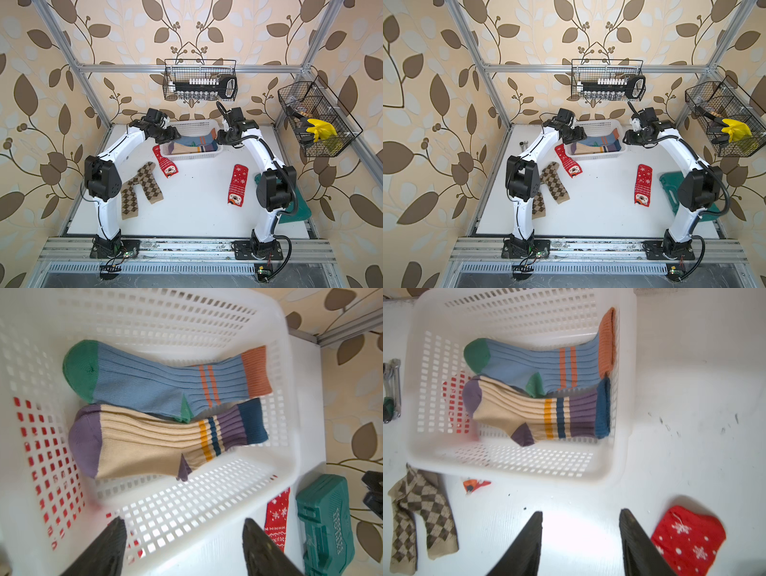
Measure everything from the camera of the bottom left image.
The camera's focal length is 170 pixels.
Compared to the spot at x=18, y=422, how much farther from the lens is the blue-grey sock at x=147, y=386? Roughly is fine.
About 121 millimetres.
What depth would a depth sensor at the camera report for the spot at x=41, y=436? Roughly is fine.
About 129 millimetres.
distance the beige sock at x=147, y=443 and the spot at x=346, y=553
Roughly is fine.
About 655 millimetres.
